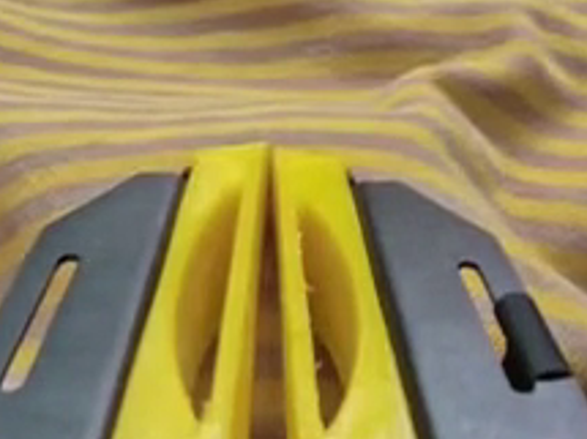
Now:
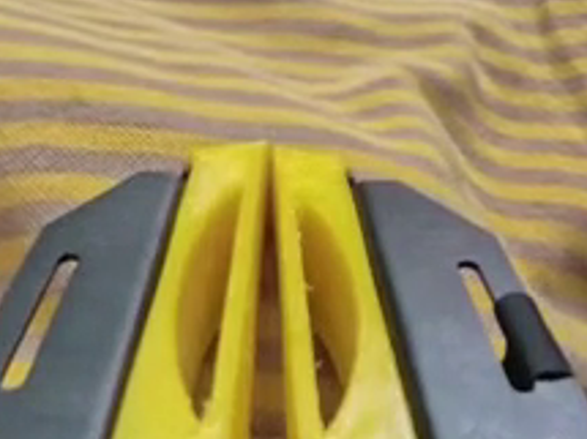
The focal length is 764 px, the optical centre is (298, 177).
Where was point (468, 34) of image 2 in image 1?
[529, 21]
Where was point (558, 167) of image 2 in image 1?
out of view
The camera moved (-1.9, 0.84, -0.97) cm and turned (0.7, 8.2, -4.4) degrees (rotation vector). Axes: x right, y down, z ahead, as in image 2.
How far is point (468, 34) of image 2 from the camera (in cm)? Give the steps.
In image 1: (529, 21)
Lens distortion: too large to triangulate
Depth by eye ~ 34.0 cm
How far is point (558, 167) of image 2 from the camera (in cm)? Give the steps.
In image 1: out of view, so can't triangulate
Depth by eye ~ 29.8 cm
